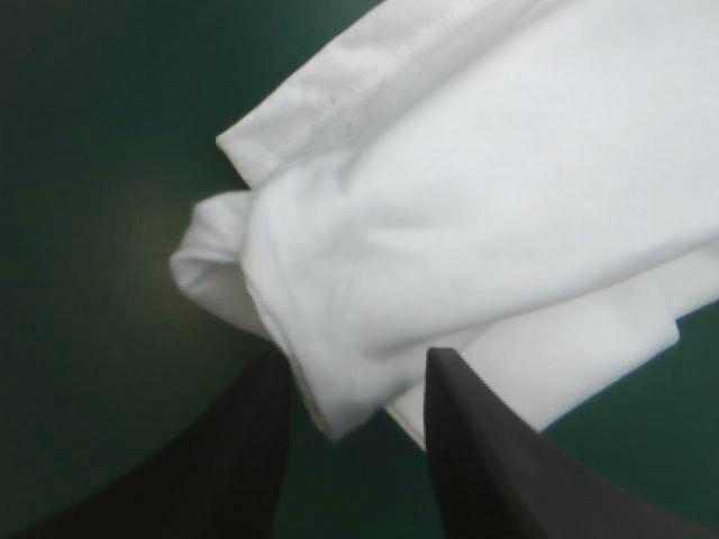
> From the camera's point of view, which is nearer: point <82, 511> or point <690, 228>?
Point <82, 511>.
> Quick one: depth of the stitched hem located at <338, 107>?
Roughly 16.0 cm.
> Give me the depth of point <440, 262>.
Roughly 14.7 cm.
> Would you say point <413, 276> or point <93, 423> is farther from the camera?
Point <93, 423>.
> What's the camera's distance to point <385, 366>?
Roughly 15.2 cm.
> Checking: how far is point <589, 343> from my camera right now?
Roughly 17.2 cm.
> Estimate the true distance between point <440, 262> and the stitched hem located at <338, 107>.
Roughly 5.4 cm.
